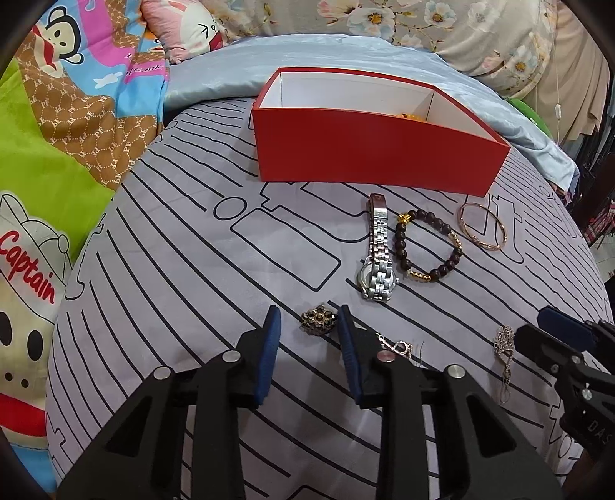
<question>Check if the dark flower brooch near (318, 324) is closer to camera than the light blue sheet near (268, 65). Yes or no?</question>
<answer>Yes.</answer>
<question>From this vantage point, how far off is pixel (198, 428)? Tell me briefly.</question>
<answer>4.3 centimeters.</answer>
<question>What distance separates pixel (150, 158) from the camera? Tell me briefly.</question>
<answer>Its depth is about 22.1 centimeters.</answer>
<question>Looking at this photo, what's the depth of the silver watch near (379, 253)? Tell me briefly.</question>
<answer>I'd say 14.8 centimeters.</answer>
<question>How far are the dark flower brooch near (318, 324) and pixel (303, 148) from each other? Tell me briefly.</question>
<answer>Roughly 12.3 centimeters in a straight line.</answer>
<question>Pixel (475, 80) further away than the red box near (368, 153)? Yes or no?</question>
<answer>Yes.</answer>
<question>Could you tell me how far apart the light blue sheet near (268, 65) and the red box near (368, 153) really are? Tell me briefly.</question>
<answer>Best guess: 36.5 centimeters.</answer>
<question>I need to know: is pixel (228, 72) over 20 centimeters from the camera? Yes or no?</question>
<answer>Yes.</answer>
